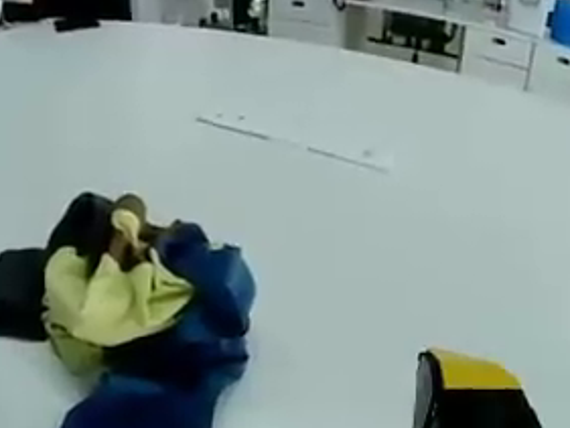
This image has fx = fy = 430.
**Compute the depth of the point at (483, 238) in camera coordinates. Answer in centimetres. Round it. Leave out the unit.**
44

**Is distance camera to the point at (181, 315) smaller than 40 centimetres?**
Yes.

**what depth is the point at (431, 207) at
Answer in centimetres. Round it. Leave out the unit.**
48

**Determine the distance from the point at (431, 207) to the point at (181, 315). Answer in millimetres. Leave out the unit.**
323

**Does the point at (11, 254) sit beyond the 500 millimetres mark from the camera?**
No.

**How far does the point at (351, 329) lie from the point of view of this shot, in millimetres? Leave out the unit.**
331

